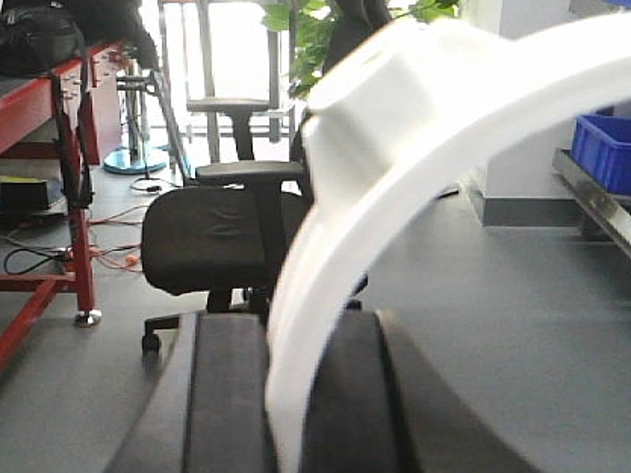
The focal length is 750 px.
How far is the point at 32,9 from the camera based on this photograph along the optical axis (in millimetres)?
1899

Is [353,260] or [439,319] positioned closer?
[353,260]

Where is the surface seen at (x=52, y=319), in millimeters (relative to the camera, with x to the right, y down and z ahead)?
(-783, 247, 2239)

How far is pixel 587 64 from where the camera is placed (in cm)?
7.4

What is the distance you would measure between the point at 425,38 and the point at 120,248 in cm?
264.9

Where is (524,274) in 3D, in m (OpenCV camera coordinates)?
(0.667, 0.118, 2.456)

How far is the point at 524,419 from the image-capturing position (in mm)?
1826

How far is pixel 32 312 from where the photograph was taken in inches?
81.15

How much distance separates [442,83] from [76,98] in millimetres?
2058

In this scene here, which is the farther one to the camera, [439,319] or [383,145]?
[439,319]

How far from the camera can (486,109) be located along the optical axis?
77 millimetres

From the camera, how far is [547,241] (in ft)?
8.782

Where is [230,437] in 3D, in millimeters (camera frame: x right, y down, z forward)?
(-9, 22, 85)

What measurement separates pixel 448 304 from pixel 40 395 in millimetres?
1174

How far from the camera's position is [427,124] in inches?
3.21

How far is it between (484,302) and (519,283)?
0.568 feet

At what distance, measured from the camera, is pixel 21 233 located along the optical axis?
8.904 feet

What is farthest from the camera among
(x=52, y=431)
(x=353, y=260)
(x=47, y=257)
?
(x=47, y=257)

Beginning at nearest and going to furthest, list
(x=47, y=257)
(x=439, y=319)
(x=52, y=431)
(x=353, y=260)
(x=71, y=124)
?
(x=353, y=260), (x=52, y=431), (x=71, y=124), (x=439, y=319), (x=47, y=257)

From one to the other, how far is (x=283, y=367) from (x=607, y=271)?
2.557 meters

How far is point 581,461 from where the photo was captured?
1.703 m

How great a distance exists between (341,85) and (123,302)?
2.310 m

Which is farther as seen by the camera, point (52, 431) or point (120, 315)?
point (120, 315)
